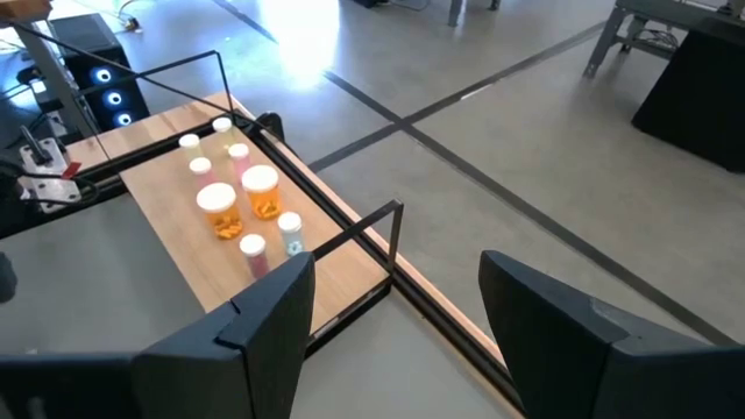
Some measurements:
<question>Tell me which way, left or right, the TCP should go for the white cap at (215, 197).</question>
<answer>left</answer>
<question>How far forward is the white cap at (215, 197), measured from the fingertips along where the gripper points? (in meters) A rough figure will do.</question>
<answer>0.34</answer>
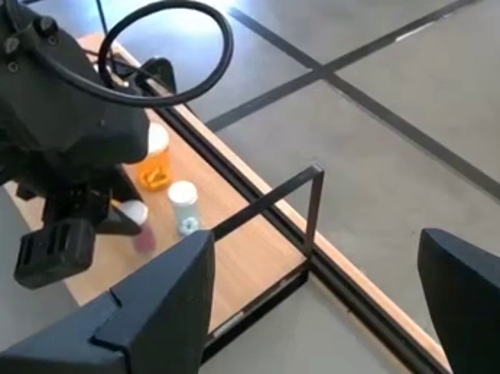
<question>Tell me which way, left or right, the TCP should go for the white cap at (181, 192).</question>
<answer>left</answer>
<question>How far forward is the white cap at (181, 192), measured from the fingertips along where the gripper points? (in meters) A rough figure will do.</question>
<answer>0.31</answer>
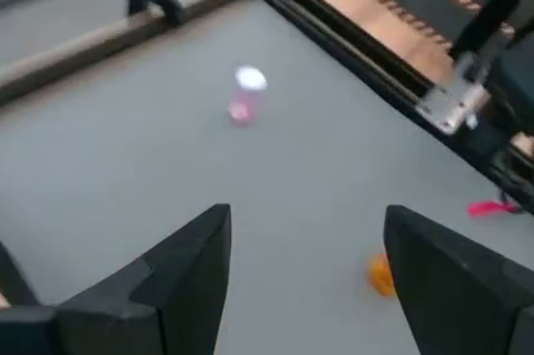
<question>Tell me which way, left or right, the TCP should go for the small pink bottle at (252, 82).</question>
<answer>left</answer>
<question>How far forward is the small pink bottle at (252, 82), measured from the fingertips along where the gripper points? (in meters) A rough figure will do.</question>
<answer>0.32</answer>
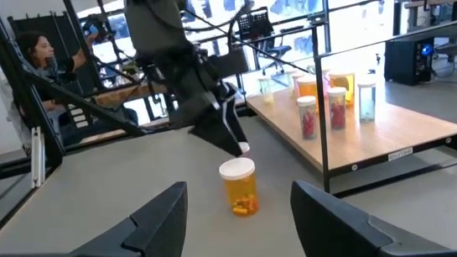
<question>How far forward is the white cap at (236, 168), measured from the fingertips along where the gripper points? (in meters) A rough figure will do.</question>
<answer>0.21</answer>
